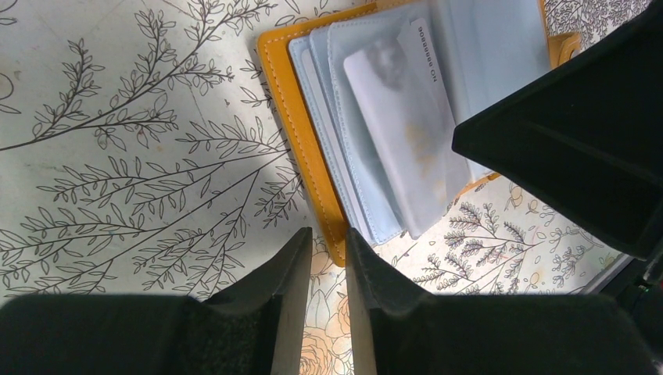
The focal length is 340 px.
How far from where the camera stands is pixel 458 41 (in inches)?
6.21

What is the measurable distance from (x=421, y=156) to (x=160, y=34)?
115 mm

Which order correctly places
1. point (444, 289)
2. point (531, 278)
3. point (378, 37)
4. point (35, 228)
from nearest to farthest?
1. point (35, 228)
2. point (378, 37)
3. point (444, 289)
4. point (531, 278)

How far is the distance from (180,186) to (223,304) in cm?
7.1

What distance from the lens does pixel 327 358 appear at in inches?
6.66

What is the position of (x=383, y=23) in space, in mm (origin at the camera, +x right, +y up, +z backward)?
(21, 69, -137)

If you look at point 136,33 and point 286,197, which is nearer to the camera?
point 136,33

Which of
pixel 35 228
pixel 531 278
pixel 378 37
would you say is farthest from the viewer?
pixel 531 278

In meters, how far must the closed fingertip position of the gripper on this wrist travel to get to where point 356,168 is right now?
0.032

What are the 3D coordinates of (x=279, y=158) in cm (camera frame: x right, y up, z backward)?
(-2.2, 1.3, -14.0)

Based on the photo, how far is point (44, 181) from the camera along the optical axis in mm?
108

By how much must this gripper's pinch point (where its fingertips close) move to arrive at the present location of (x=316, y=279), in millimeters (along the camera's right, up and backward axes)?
(-6, -23, -9)

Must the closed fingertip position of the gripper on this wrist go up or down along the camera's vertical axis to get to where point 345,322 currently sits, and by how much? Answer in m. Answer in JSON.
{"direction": "down", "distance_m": 0.048}

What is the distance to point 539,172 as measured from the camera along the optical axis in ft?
0.409

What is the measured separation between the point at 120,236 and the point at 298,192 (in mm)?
69

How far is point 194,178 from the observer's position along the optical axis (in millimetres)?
127

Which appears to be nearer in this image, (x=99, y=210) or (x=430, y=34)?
(x=99, y=210)

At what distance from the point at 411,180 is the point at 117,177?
11.8cm

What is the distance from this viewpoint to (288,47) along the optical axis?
12.4cm

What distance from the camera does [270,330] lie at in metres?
0.061

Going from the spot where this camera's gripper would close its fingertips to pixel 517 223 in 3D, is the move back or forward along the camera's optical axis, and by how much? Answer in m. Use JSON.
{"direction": "forward", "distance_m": 0.064}

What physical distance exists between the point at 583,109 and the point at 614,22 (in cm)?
17.3

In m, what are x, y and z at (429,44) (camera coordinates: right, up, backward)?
(0.043, 0.065, -0.149)

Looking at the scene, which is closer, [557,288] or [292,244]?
[292,244]

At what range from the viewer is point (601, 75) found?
99 mm

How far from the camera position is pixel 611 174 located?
106 mm

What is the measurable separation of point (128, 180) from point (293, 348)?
0.267 ft
